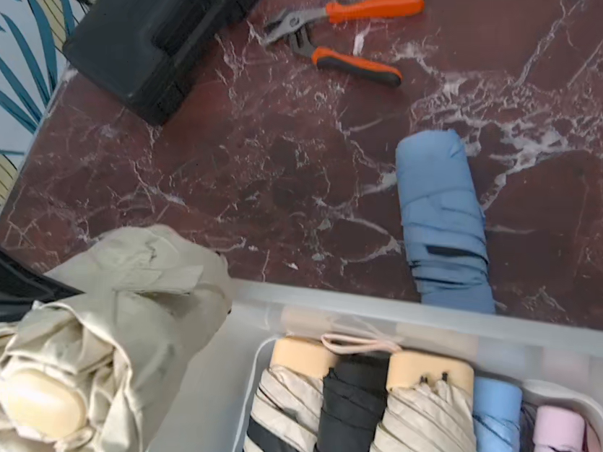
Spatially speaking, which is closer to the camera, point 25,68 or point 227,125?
point 227,125

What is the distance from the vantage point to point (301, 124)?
54.6cm

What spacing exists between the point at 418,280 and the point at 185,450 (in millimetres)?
223

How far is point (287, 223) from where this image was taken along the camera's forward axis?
504 mm

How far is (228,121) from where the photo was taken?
0.589 m

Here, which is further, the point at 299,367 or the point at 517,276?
the point at 517,276

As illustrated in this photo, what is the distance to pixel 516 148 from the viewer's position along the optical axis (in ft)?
1.471

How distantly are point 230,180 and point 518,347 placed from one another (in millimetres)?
369

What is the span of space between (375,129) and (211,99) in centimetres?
22.1

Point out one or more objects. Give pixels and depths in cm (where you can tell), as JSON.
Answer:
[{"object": "beige umbrella", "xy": [120, 318]}, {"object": "black case", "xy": [165, 16], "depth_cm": 60.5}]

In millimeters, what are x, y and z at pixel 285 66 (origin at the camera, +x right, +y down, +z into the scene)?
(-21, -173, 587)

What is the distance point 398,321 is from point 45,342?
0.186 metres

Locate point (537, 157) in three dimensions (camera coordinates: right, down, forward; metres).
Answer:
(0.204, -0.054, 0.437)

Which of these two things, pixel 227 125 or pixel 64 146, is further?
pixel 64 146

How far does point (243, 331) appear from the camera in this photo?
0.379 m

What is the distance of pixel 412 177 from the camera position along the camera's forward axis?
429mm

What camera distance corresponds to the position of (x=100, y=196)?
0.622m

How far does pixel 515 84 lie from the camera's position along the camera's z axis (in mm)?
473
